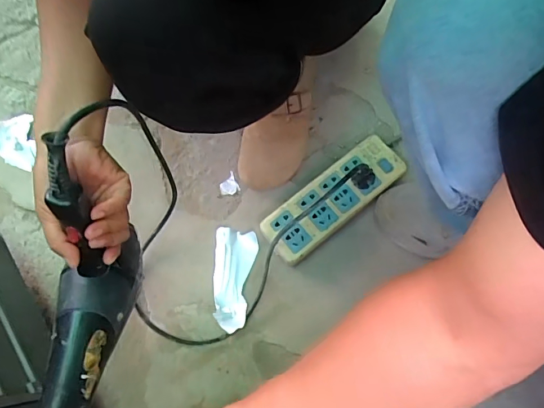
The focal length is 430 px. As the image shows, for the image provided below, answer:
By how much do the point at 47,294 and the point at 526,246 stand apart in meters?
0.634

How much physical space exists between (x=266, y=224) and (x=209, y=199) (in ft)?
0.352

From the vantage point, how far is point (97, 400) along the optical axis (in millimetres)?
573

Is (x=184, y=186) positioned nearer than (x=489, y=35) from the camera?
No

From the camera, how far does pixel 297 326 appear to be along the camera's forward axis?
608 mm

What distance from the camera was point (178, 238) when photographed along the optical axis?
0.646m

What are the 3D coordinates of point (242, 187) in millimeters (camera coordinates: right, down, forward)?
(-45, -25, 659)

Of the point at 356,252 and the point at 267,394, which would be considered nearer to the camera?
the point at 267,394

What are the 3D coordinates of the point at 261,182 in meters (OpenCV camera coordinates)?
(-0.016, -0.033, 0.644)

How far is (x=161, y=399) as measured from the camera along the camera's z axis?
23.12 inches

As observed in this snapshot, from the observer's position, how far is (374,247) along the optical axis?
618 millimetres

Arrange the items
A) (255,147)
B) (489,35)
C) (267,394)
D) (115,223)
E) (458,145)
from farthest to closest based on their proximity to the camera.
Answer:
(255,147) → (115,223) → (267,394) → (458,145) → (489,35)

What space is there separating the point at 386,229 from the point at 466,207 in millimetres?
312

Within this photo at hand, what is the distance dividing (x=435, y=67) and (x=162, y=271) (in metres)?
0.507

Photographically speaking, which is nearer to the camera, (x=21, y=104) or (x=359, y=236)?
(x=359, y=236)

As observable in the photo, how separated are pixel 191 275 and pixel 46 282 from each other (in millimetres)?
218

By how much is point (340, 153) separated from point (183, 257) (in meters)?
0.293

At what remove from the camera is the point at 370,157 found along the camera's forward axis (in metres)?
0.626

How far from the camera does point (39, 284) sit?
0.637m

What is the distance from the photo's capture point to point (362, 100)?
27.23 inches

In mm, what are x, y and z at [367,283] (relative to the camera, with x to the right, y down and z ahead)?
(140, 116, 624)

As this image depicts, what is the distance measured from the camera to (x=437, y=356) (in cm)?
29.8

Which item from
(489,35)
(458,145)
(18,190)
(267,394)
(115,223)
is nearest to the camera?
(489,35)
